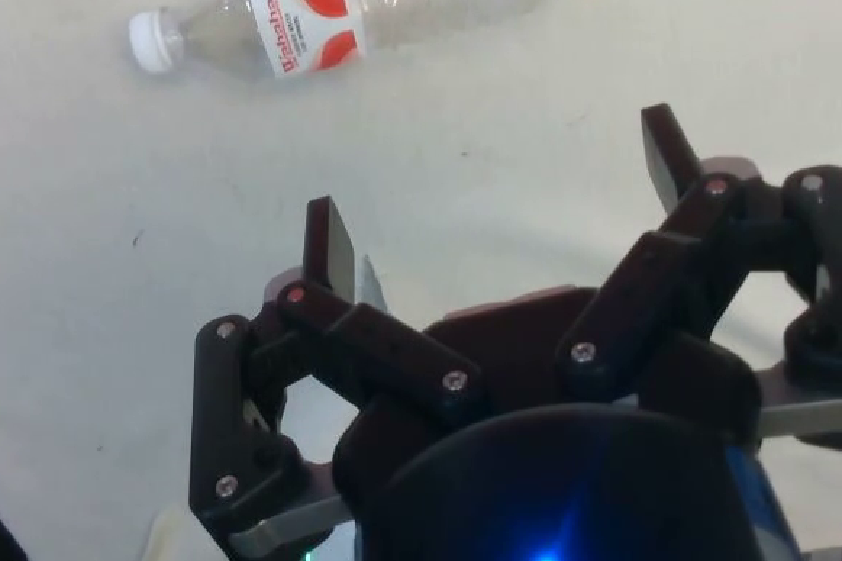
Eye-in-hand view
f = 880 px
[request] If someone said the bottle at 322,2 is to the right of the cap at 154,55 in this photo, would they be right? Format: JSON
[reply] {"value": "yes"}
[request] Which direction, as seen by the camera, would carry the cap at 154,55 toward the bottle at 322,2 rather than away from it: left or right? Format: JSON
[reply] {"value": "right"}
